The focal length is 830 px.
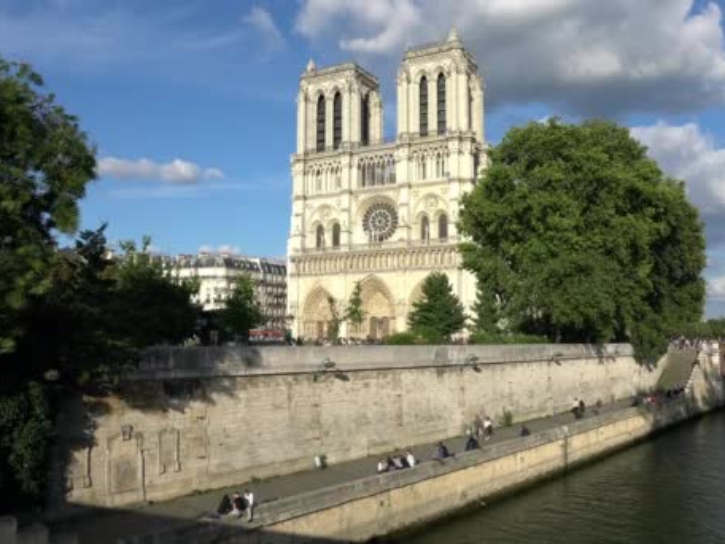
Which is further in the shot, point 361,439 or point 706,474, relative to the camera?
point 706,474

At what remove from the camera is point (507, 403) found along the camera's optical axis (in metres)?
32.8

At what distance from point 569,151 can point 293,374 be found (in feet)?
75.7

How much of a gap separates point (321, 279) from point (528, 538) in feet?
177

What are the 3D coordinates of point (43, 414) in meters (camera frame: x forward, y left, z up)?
(15.03, 5.78, -2.58)

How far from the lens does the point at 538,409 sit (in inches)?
1394

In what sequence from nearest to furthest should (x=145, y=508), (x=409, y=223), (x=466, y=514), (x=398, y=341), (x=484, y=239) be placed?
1. (x=145, y=508)
2. (x=466, y=514)
3. (x=398, y=341)
4. (x=484, y=239)
5. (x=409, y=223)

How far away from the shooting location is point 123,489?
1696cm

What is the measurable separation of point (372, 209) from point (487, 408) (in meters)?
43.0

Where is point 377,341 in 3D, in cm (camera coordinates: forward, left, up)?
(4833, -87, -400)

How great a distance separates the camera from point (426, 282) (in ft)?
194

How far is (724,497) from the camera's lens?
24.7m

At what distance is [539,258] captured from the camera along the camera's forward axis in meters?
37.6

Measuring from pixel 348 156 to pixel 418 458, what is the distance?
5184 cm

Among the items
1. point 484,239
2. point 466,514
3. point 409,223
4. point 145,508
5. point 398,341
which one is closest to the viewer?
point 145,508

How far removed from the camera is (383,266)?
70036 mm

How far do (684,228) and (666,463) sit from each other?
64.6 ft

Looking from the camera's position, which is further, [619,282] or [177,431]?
[619,282]

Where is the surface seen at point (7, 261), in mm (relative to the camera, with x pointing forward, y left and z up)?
(13165, 5645, 164)

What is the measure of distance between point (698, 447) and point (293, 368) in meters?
20.6

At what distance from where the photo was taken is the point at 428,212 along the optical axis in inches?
2700

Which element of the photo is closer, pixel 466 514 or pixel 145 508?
pixel 145 508

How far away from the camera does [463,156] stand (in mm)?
67257
